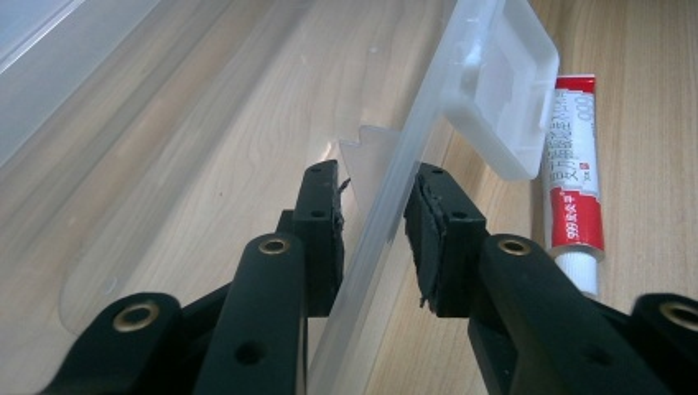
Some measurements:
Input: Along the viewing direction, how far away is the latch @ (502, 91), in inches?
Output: 4.9 in
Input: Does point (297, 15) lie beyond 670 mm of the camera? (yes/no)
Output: no
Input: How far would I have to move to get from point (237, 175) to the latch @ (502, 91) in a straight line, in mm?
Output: 155 mm
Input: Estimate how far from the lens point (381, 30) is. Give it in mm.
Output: 265 mm
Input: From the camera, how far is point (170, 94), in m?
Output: 0.264 m
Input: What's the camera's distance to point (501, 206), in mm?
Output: 183 mm
